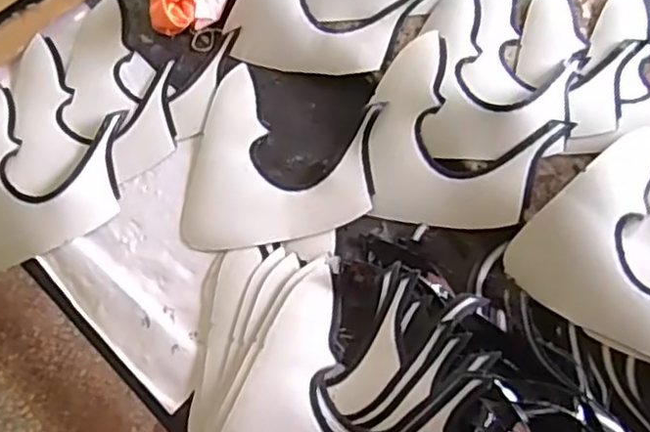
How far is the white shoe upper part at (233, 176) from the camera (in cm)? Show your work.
Edge pixels: (183, 194), (371, 194)
Actual size ~ 18.1 cm
Size in pixels = 371 - 183 = 188 px
Focal length ~ 660 px
Depth = focal length * actual size / size in pixels = 660 * 18.1 / 188 = 63.5 cm
